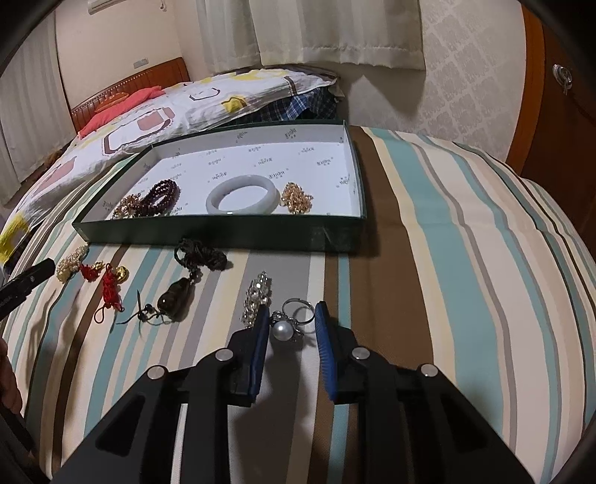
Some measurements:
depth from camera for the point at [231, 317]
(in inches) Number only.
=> 5.5
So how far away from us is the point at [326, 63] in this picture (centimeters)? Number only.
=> 72.0
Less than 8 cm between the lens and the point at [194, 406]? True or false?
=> True.
